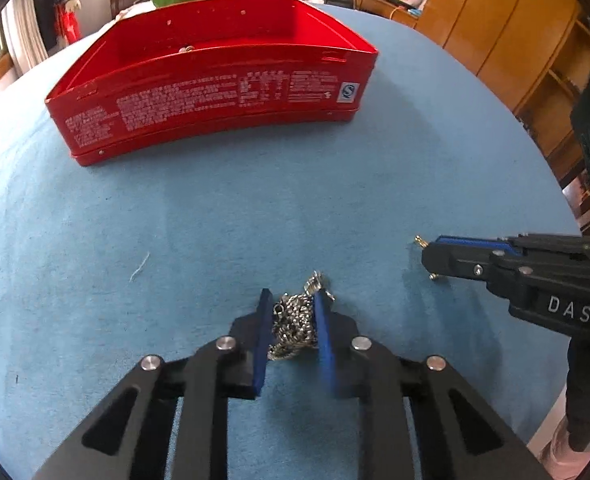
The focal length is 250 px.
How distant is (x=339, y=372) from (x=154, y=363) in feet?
0.190

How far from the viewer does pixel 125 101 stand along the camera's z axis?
112 mm

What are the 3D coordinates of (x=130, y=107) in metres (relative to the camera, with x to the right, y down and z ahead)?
(-0.107, -0.085, 0.118)

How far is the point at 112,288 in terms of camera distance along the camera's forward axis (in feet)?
0.359

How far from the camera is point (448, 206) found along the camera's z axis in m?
0.176

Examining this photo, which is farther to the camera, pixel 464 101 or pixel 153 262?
pixel 464 101

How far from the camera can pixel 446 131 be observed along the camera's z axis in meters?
0.229

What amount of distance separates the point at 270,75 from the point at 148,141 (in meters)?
0.099

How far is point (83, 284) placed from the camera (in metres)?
0.105

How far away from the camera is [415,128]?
0.214 metres

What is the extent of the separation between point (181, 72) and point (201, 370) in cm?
15.3

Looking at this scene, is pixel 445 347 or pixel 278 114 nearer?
pixel 445 347

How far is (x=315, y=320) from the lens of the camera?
114 millimetres

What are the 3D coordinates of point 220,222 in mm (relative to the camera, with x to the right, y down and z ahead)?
(-42, -10, 137)

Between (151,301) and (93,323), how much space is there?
0.042m

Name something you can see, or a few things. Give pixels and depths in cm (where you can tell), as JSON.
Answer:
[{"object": "open red tin box", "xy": [211, 89], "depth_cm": 13.2}, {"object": "bunched silver chain", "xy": [294, 325]}, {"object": "loose white thread", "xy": [140, 267]}]

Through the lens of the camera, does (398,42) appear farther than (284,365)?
Yes

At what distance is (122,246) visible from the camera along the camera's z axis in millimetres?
120
